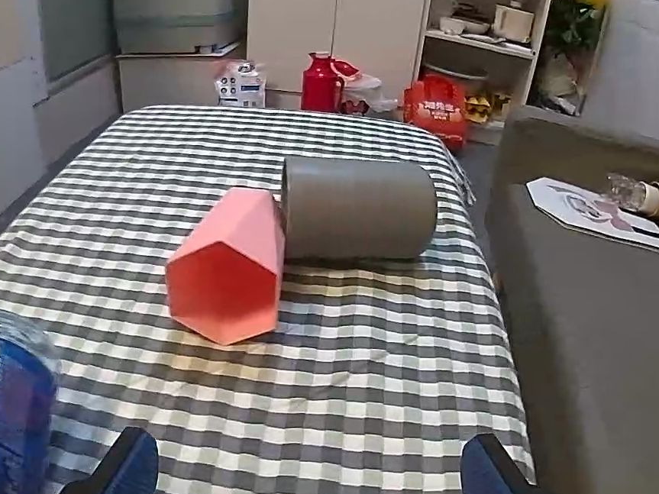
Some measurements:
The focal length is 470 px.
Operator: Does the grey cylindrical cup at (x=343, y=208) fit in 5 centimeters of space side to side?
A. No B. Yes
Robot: A
